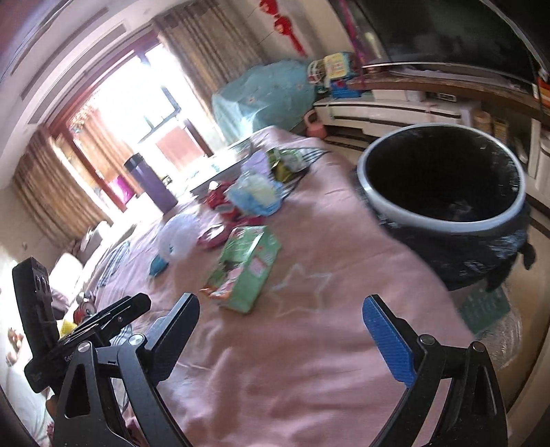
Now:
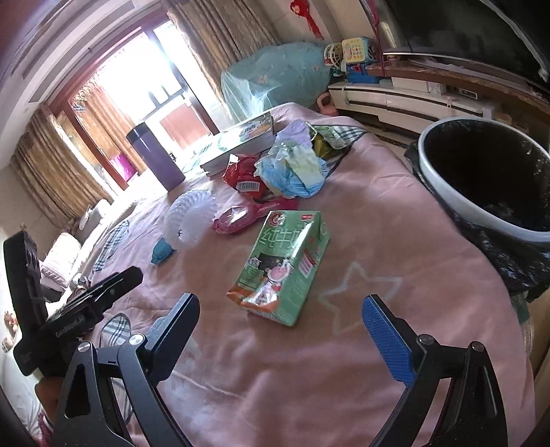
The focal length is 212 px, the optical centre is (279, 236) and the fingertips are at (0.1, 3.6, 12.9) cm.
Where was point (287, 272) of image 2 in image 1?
[240, 272]
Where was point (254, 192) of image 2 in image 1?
[229, 213]
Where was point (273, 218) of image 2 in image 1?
[236, 233]
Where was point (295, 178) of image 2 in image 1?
[255, 201]
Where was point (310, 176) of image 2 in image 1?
[266, 198]
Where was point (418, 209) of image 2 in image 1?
[351, 218]
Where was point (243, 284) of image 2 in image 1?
[213, 283]
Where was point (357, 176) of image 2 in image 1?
[309, 194]
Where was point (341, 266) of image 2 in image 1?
[286, 267]
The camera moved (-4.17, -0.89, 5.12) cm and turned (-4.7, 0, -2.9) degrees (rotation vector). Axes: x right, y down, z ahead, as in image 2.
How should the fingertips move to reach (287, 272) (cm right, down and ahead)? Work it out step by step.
Same point in image 1: (240, 272)
Lens distortion: small
Corrected for the turn = (240, 272) rotated by (4.7, 0, 2.9) degrees = (239, 252)
Parallax in x = 239 - 287 = -48 px
Pixels from centre = 239 - 279 = -40 px
Depth = (focal length * move right - pixels from centre * move ahead) / parallax = (212 * (-4.17) - (-40) * 5.12) / (-48) = (-884.04 - (-204.8)) / (-48) = -679.24 / (-48) = 14.2 cm
Right of the camera = (x - centre x) * depth / focal length = (287 - 279) * 14.2 / 212 = 0.5 cm
Down from the camera = (y - centre y) * depth / focal length = (272 - 236) * 14.2 / 212 = 2.4 cm
Offset = (right, down, depth) - fingertips = (0.5, 2.4, 14.2) - (0.1, 3.6, 12.9) = (0.4, -1.2, 1.3) cm
If I closed now, would that point be between the fingertips? maybe
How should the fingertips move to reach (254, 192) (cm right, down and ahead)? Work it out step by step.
Same point in image 1: (229, 213)
Lens distortion: small
Corrected for the turn = (229, 213) rotated by (4.7, 0, 2.9) degrees = (230, 193)
Parallax in x = 230 - 254 = -24 px
Pixels from centre = 230 - 279 = -49 px
Depth = (focal length * move right - pixels from centre * move ahead) / parallax = (212 * (-4.17) - (-49) * 5.12) / (-24) = (-884.04 - (-250.88)) / (-24) = -633.16 / (-24) = 26.4 cm
Right of the camera = (x - centre x) * depth / focal length = (254 - 279) * 26.4 / 212 = -3.1 cm
Down from the camera = (y - centre y) * depth / focal length = (192 - 236) * 26.4 / 212 = -5.5 cm
Offset = (right, down, depth) - fingertips = (-3.1, -5.5, 26.4) - (0.1, 3.6, 12.9) = (-3.2, -9.1, 13.5) cm
If I closed now, would that point be between the fingertips? no
